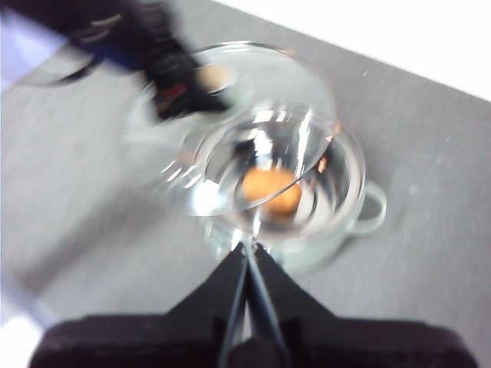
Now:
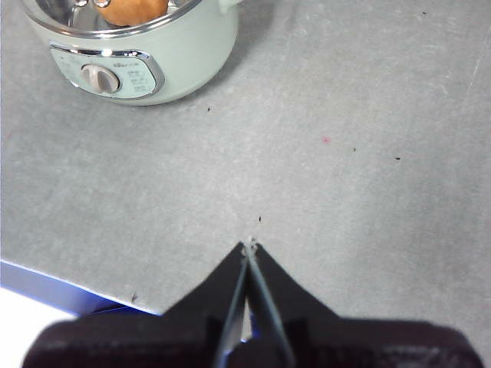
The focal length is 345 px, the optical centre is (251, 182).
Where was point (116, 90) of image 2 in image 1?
hidden
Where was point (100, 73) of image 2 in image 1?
hidden
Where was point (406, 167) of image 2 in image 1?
out of view
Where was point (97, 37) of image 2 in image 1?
hidden
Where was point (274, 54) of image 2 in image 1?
[378, 248]
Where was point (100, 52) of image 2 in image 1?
hidden
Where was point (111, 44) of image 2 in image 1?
hidden
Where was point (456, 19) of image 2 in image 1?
out of view
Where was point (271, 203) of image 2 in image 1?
out of view
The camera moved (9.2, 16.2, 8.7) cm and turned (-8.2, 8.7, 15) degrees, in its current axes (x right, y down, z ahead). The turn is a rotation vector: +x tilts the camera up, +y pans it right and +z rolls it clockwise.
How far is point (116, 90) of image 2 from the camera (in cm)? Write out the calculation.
Same point in image 1: hidden, so can't triangulate
Depth ~ 38.9 cm
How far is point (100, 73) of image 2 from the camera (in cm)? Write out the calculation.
Same point in image 1: hidden, so can't triangulate
Depth ~ 36.5 cm
